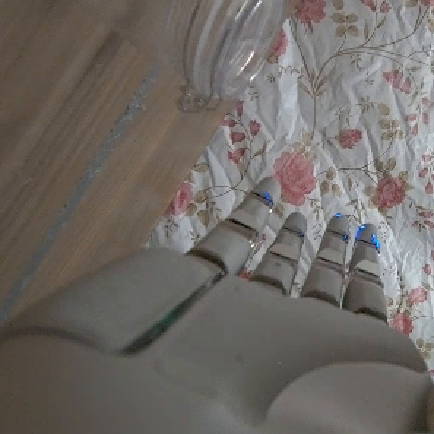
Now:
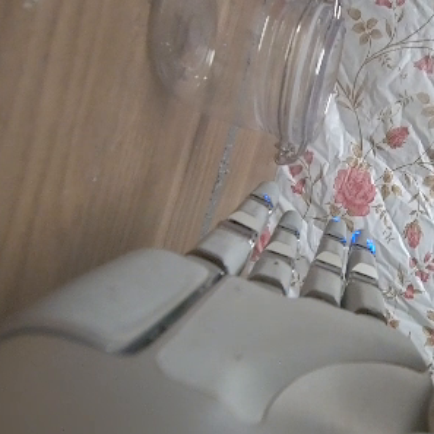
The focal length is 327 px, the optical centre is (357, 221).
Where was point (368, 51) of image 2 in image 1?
[342, 45]
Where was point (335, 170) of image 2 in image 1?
[279, 150]
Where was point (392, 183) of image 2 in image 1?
[333, 181]
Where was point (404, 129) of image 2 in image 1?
[358, 132]
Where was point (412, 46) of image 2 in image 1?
[385, 55]
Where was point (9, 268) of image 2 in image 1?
out of view
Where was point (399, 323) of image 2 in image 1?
hidden
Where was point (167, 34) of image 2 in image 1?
out of view
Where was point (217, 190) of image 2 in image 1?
[123, 123]
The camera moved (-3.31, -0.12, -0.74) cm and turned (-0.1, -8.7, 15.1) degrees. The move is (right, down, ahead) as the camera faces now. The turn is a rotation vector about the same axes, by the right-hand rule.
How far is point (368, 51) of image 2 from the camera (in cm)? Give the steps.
In image 1: (342, 45)
Lens distortion: small, but non-square pixels can throw off triangulation
Depth by eye ~ 56.8 cm
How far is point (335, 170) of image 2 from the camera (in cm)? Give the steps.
In image 1: (279, 150)
Lens distortion: small, but non-square pixels can throw off triangulation
Depth by eye ~ 58.1 cm
